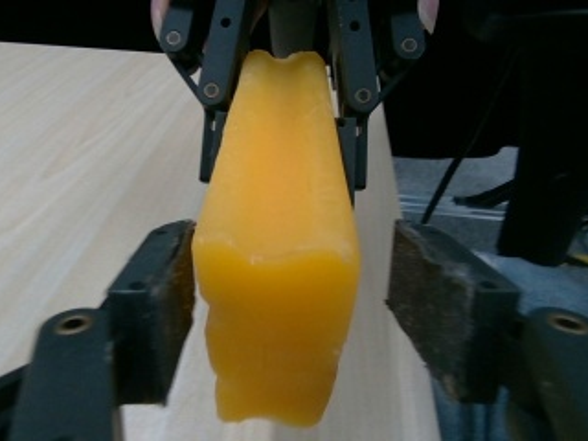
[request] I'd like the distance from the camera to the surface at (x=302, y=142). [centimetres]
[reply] 9.9
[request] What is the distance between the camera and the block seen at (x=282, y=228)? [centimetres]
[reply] 7.6
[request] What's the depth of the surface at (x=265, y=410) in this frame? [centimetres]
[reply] 10.6
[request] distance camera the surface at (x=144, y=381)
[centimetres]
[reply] 7.0
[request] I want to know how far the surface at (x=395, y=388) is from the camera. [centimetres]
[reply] 18.0
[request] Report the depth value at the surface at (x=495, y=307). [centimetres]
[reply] 7.3
